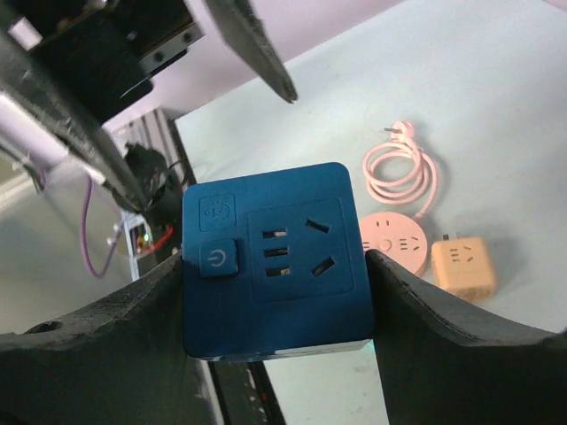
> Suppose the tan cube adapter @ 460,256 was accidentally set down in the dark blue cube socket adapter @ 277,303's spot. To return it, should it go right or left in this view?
right
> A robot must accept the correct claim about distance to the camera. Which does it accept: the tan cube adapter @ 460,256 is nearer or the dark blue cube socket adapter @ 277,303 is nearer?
the dark blue cube socket adapter is nearer
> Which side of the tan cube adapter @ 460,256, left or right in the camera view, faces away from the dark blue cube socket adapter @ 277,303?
right
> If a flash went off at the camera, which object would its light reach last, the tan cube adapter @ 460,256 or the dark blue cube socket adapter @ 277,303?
the tan cube adapter
